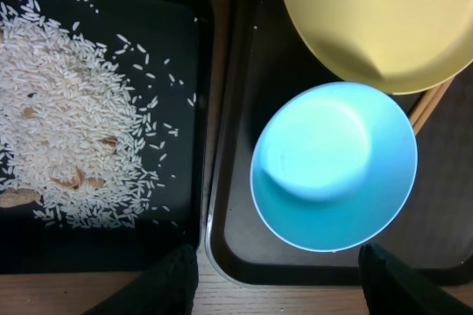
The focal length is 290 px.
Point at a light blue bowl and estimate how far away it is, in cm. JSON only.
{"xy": [335, 156], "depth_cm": 23.7}
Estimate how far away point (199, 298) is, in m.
0.255
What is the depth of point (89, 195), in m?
0.207
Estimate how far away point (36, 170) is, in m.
0.195
